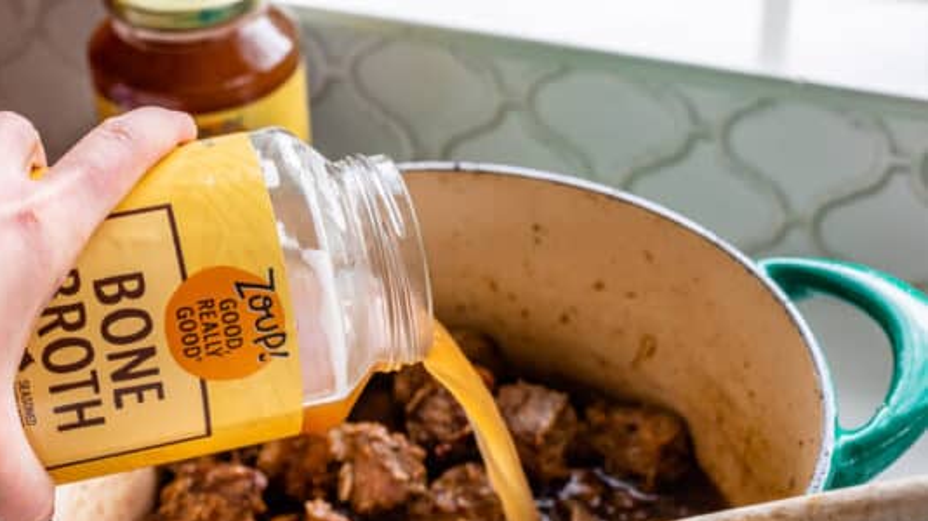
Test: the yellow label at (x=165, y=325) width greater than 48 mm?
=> Yes
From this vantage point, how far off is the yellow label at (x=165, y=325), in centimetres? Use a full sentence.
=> The distance between the lens and the yellow label at (x=165, y=325) is 61.9 cm.
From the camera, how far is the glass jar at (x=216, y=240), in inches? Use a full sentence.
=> In camera coordinates, the glass jar at (x=216, y=240) has a depth of 24.4 in.
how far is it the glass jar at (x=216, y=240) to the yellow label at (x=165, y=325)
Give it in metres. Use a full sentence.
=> Measured point to point, the glass jar at (x=216, y=240) and the yellow label at (x=165, y=325) are 0.029 m apart.
